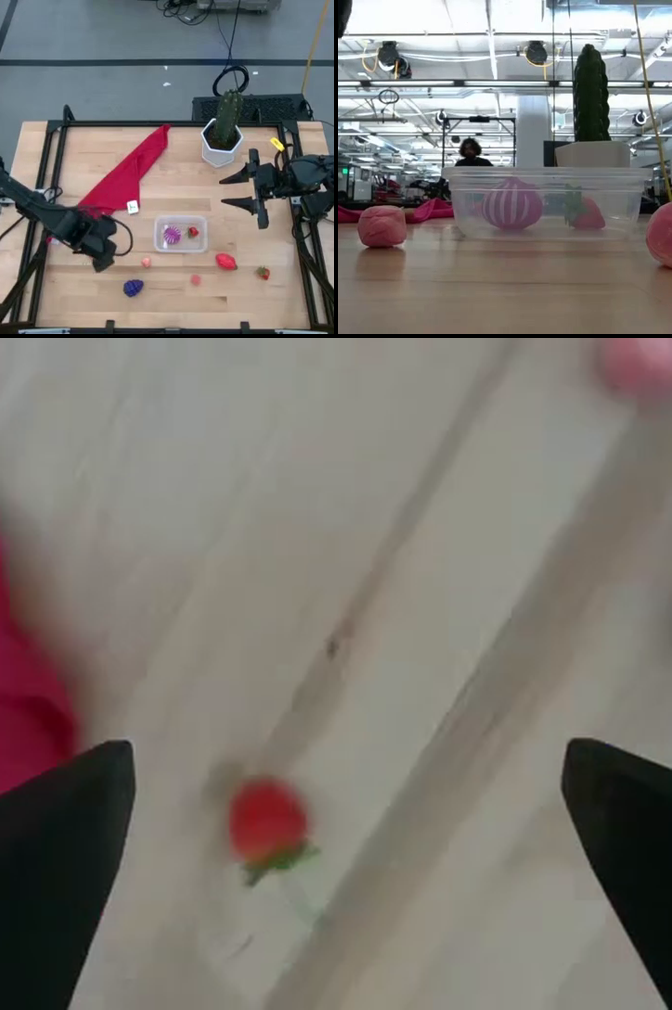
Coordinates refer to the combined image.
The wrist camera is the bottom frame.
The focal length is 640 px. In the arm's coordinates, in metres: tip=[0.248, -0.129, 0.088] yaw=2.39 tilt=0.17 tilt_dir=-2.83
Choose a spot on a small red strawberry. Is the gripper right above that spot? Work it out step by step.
Small red strawberry: at (267, 822)
Where the gripper would land: (304, 661)
Gap right in the picture ~ -0.013 m
Gap up in the picture ~ -0.049 m
Picture right, in the arm's axes = (cos(yaw), sin(yaw)) = (cos(2.39), sin(2.39)) = (-0.731, 0.683)
Picture up, in the arm's axes = (-sin(yaw), cos(yaw)) = (-0.683, -0.731)
Move = gap right * picture right + gap up * picture up = -0.013 * (-0.731, 0.683) + (-0.049) * (-0.683, -0.731) = (0.043, 0.027) m
Goal = tip + move = (0.248, -0.129) + (0.043, 0.027) = (0.291, -0.102) m
Length of the move = sqrt(0.043**2 + 0.027**2) = 0.051 m
Lined up (within 0.02 m)? 0.051 >= 0.02, so no
